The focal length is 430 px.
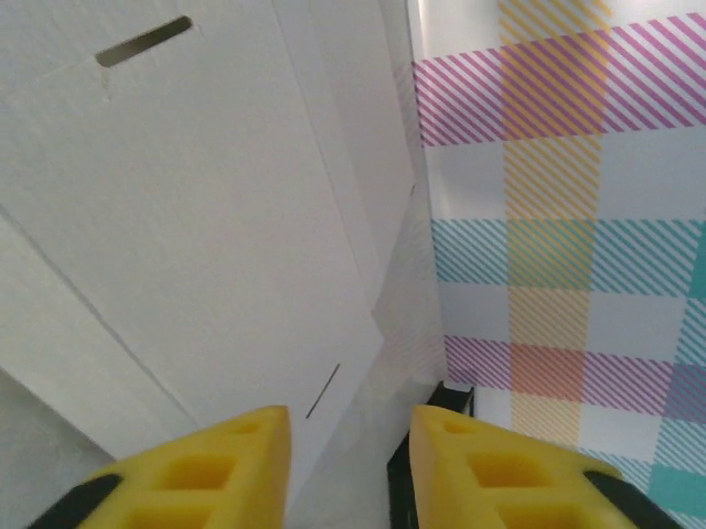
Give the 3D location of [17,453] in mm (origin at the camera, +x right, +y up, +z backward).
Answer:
(-106, -60, -138)

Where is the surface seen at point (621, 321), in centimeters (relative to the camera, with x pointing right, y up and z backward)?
(30.7, -6.2, -47.9)

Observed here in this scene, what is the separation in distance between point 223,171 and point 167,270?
45 millimetres

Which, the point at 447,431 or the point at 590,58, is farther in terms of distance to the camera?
the point at 590,58

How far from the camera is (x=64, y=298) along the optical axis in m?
0.125

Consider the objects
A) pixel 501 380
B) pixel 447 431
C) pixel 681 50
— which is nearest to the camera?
pixel 447 431

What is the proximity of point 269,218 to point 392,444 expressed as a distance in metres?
0.316

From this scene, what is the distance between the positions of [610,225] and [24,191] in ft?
1.560

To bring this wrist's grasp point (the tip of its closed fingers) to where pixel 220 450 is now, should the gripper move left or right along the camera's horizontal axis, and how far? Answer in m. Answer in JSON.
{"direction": "left", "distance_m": 0.022}

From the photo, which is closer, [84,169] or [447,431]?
[447,431]

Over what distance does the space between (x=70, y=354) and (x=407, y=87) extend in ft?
1.214

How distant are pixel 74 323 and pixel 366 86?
0.860ft

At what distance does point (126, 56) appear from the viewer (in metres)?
0.138

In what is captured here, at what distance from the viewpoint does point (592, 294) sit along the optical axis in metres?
0.478

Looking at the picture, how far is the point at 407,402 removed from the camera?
0.462 metres

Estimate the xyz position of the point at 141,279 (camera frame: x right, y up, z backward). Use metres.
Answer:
(-0.069, -0.005, -0.145)

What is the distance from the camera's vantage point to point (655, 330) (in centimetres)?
46.8

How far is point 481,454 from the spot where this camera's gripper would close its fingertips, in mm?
31

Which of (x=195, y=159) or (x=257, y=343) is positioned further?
(x=257, y=343)

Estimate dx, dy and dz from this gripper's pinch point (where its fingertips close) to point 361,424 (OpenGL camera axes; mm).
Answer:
(11, -98, -270)

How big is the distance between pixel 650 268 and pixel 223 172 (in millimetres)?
449

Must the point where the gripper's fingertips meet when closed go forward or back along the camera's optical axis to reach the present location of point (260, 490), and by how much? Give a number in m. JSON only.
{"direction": "back", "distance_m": 0.026}

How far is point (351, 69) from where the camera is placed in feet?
0.970

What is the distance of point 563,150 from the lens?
0.417 meters

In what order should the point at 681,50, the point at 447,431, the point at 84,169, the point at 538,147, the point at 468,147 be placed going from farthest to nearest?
1. the point at 468,147
2. the point at 538,147
3. the point at 681,50
4. the point at 84,169
5. the point at 447,431

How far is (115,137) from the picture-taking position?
133 millimetres

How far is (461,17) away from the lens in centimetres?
39.5
